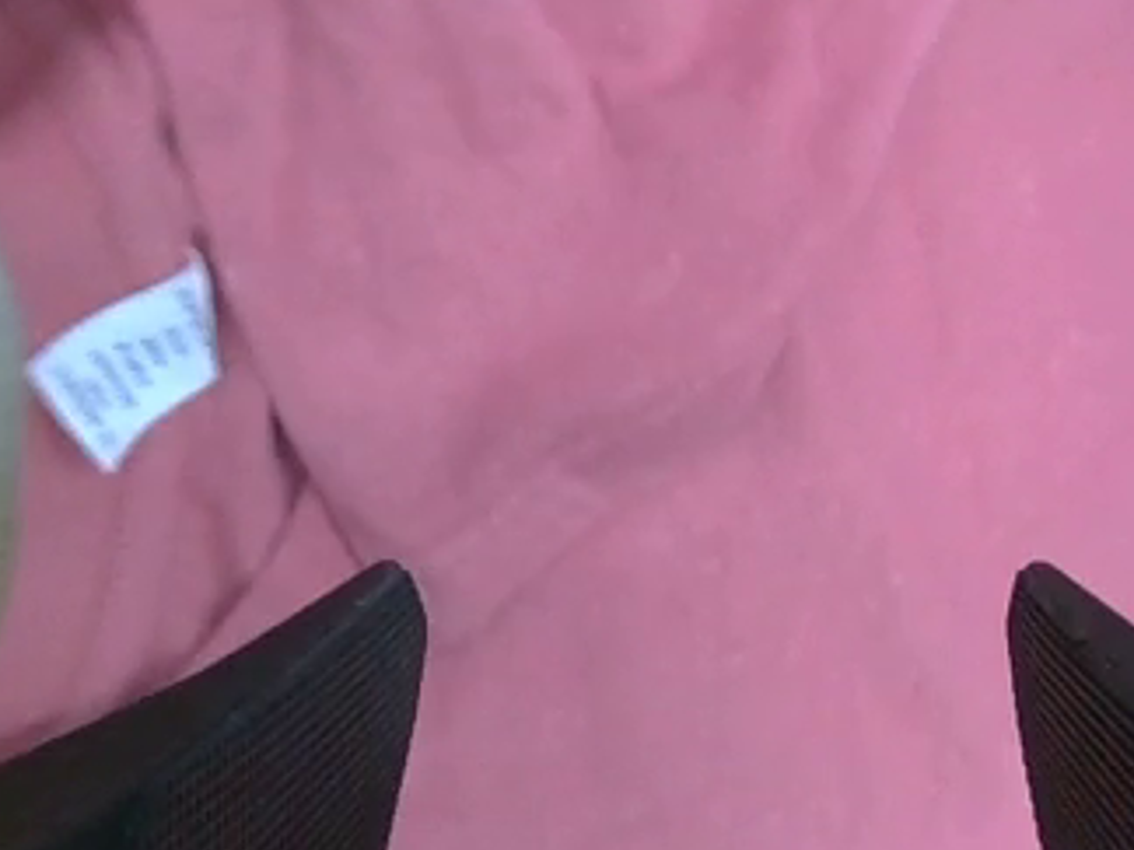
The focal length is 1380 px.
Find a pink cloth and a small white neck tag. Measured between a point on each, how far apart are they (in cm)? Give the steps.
Pink cloth: at (820, 89), depth ≈ 30.3 cm
Small white neck tag: at (138, 358), depth ≈ 24.3 cm
Offset across the image ≈ 13.9 cm
Depth offset = 30.3 − 24.3 = 6.0 cm
Distance = √(offset across the image² + depth offset²) = √(13.9² + 6.0²) = 15.1 cm
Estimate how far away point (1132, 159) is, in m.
0.35
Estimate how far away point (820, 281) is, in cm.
31.0
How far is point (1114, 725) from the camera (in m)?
0.11
